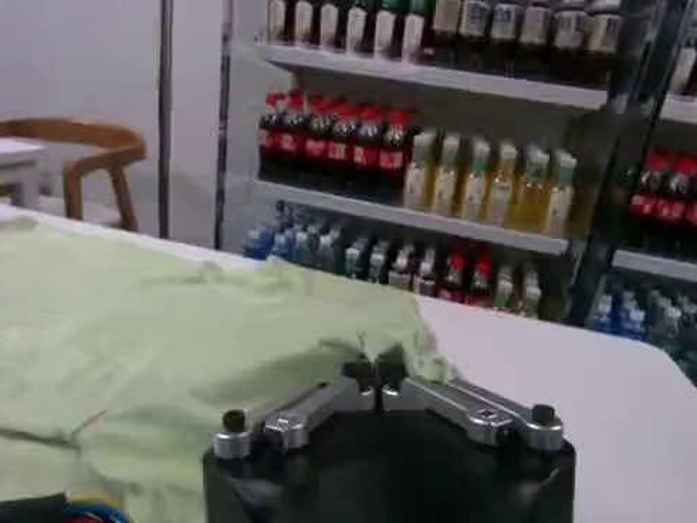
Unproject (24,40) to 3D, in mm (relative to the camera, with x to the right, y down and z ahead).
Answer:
(-1404, -956, 2077)

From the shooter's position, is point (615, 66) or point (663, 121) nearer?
point (615, 66)

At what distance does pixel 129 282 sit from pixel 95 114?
1.946 m

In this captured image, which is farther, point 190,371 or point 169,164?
point 169,164

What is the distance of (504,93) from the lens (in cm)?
112.3

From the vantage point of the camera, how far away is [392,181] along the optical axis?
4.203 ft

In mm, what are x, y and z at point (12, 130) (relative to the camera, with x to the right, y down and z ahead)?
(-1167, -454, 1656)

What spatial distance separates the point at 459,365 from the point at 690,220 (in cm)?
100.9

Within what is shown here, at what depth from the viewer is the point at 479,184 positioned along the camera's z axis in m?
1.197

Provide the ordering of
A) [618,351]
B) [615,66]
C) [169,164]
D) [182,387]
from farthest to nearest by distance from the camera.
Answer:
[169,164] → [615,66] → [618,351] → [182,387]

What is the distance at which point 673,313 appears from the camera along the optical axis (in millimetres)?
1157

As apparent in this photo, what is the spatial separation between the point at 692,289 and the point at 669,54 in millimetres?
682

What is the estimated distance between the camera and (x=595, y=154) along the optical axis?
1091 millimetres

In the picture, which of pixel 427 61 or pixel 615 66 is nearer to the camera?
pixel 615 66

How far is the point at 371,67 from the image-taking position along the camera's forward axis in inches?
46.87

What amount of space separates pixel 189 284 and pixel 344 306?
6.50 inches

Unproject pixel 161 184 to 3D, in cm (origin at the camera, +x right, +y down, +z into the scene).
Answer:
(-81.8, -33.6, 207.7)

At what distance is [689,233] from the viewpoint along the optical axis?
1.123 metres

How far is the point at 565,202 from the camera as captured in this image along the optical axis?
1.157 m

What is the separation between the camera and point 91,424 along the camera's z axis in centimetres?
29.2

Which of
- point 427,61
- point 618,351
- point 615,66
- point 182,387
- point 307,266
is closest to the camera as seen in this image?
point 182,387

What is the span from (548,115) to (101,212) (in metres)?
1.512

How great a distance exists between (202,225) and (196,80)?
0.602 meters
